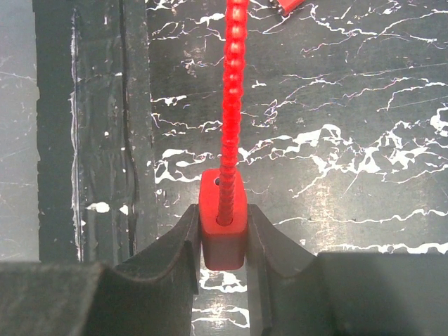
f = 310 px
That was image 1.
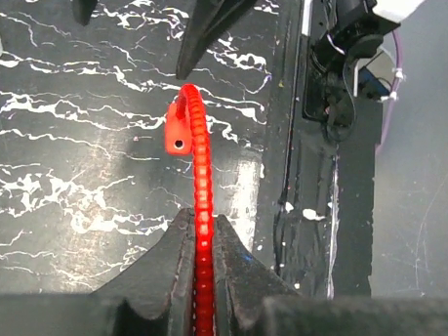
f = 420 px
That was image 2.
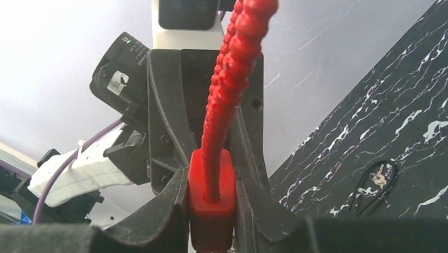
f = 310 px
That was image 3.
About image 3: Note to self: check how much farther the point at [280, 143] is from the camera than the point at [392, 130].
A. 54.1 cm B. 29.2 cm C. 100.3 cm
B. 29.2 cm
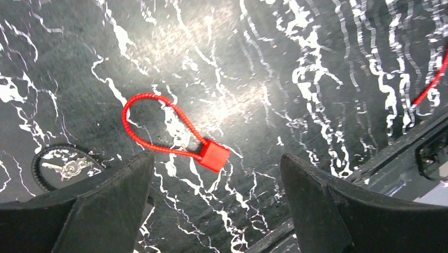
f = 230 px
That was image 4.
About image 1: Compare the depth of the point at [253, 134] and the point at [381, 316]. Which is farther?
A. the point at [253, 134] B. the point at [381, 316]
A. the point at [253, 134]
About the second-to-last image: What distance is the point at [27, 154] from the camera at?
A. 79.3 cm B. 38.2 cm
A. 79.3 cm
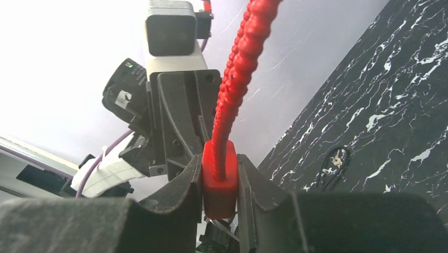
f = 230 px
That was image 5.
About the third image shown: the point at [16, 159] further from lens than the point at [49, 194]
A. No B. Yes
B. Yes
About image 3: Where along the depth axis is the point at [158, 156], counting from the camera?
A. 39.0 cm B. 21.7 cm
B. 21.7 cm
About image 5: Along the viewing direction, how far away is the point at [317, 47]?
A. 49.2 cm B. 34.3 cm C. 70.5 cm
C. 70.5 cm
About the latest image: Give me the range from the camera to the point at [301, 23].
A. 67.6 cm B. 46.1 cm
A. 67.6 cm
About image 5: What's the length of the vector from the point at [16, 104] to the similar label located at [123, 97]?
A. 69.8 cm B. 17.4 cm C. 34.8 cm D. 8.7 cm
A. 69.8 cm
